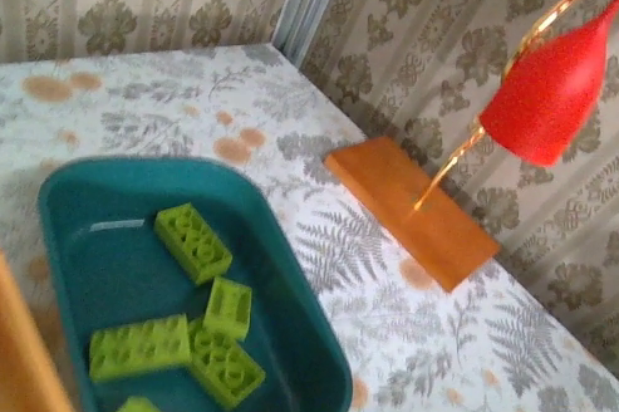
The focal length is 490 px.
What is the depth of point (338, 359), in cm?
33.7
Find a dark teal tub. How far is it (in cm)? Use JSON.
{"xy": [93, 259], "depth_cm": 37.1}
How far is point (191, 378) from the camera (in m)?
0.348
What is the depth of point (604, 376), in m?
0.567
